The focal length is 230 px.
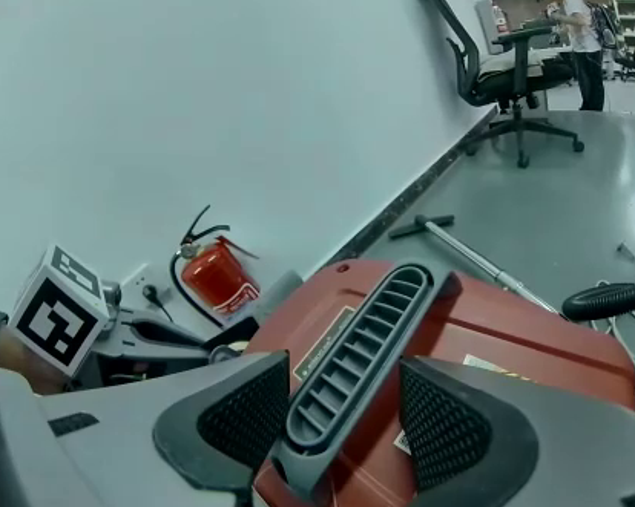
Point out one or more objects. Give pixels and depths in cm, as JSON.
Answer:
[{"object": "red fire extinguisher", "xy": [217, 276], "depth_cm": 49.7}, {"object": "dark ribbed handle", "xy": [362, 345], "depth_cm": 10.1}, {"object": "red vacuum cleaner", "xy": [523, 351], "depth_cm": 9.0}]

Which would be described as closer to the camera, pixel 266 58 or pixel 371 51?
pixel 266 58

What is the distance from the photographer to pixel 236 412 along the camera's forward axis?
0.247 feet

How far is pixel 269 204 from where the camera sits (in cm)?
65.7

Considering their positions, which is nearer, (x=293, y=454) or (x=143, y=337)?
(x=293, y=454)

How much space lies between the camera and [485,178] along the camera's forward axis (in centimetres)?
92.2

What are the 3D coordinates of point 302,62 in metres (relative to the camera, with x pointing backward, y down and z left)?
(-0.582, -0.585, 0.057)

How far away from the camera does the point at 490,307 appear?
11.7cm

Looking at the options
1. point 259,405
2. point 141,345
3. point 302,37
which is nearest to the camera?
point 259,405

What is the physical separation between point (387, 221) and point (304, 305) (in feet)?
2.76

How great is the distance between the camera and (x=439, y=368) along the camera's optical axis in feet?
0.27

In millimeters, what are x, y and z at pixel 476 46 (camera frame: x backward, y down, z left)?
(-684, -959, -712)

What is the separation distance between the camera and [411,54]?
2.661 feet

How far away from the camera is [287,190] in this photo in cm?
67.7

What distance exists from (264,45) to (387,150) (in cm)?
59.1

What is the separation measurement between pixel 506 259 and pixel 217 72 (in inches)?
38.40

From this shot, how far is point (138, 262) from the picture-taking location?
1.623ft

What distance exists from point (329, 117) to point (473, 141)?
103.0 centimetres
